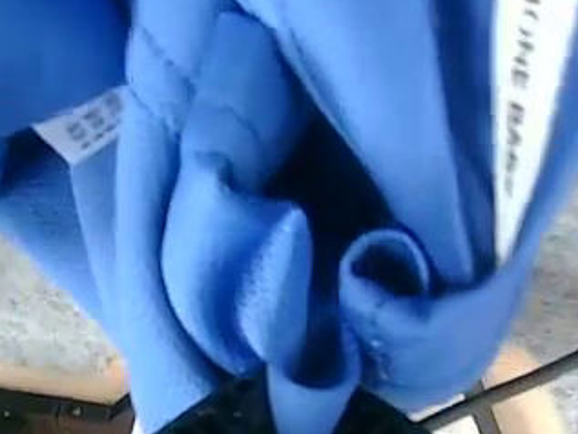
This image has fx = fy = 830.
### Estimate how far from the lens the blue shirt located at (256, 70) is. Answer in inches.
5.0 in

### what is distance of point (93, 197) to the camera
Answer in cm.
16.1 cm

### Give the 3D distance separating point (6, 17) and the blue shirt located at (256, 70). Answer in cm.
3.6 cm

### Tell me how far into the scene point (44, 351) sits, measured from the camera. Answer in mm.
230 mm

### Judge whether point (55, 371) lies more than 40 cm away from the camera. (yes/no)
no

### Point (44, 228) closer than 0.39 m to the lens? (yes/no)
yes

